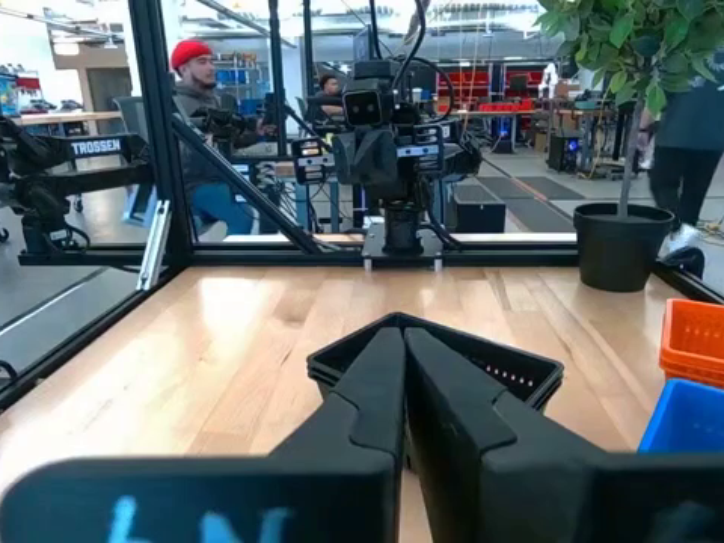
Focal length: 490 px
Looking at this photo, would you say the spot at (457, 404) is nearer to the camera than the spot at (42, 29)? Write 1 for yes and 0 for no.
1
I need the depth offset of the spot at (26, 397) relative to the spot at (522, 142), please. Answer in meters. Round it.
-5.0
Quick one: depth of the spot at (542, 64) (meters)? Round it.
4.8
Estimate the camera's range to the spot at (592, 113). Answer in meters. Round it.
5.1
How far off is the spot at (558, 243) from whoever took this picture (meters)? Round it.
0.8
